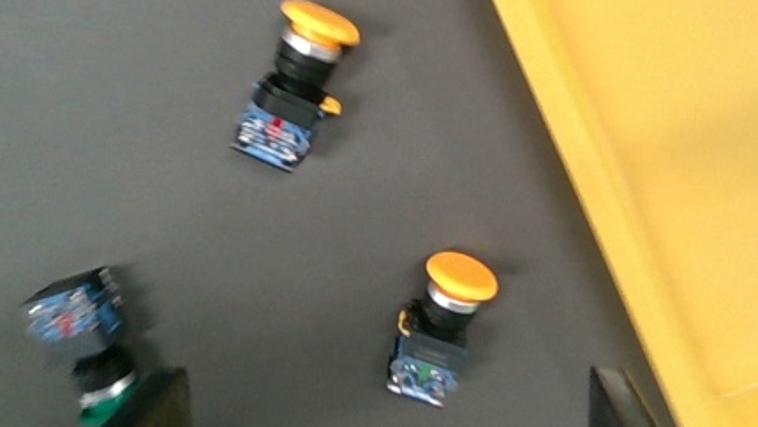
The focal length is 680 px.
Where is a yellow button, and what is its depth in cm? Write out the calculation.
Pixel: (464, 279)
Opposite edges: (429, 261), (494, 294)
Apparent span = sqrt((494 - 429)^2 + (294 - 261)^2) = 73 px
Real span ≈ 3.5 cm
Depth = focal length * real span / apparent span = 680 * 3.5 / 73 = 32.6 cm
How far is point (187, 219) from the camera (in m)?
0.358
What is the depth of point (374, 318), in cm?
37.4
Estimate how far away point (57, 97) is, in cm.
34.0
